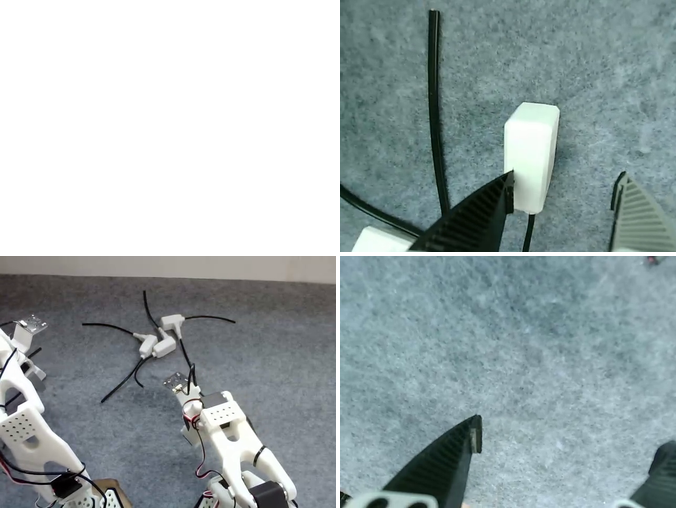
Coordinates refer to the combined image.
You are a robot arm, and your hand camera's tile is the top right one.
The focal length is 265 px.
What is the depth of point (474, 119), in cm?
13.6
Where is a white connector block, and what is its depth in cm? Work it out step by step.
Position in the image: (530, 154)
Edges: (521, 210), (534, 102)
Size in the image = √((534 - 521)² + (210 - 102)²) = 109 px
Physical size ≈ 5.4 cm
Distance from the camera = focal length · physical size / size in the image = 265 · 5.4 / 109 = 13.1 cm
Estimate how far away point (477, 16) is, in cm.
11.8
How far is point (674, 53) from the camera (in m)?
0.116
